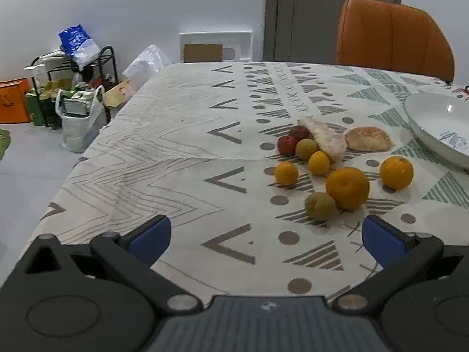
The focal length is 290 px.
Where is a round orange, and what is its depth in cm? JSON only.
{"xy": [347, 186], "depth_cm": 26.5}
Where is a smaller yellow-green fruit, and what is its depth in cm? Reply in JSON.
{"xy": [319, 204], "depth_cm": 25.7}
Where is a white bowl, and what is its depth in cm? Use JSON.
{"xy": [456, 129], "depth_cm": 41.8}
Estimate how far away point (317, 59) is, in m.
1.83
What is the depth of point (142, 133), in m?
0.36
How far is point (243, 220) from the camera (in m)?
0.26
